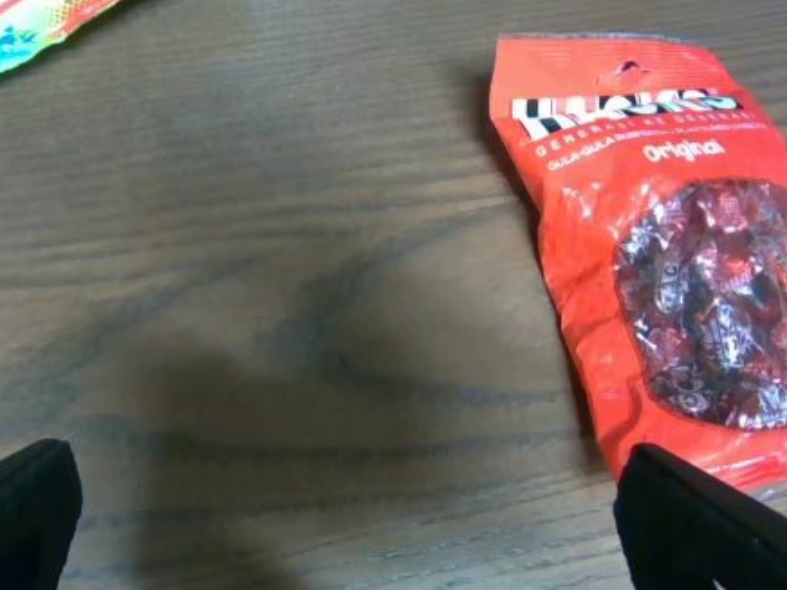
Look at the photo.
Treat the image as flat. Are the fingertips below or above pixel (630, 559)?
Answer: above
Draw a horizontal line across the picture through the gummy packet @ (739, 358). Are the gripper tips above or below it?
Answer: below
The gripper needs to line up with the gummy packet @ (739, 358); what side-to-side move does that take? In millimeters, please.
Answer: 118 mm right
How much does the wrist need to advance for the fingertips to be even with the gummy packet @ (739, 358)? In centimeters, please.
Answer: 7.2 cm
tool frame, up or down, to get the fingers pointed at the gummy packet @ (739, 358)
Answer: down
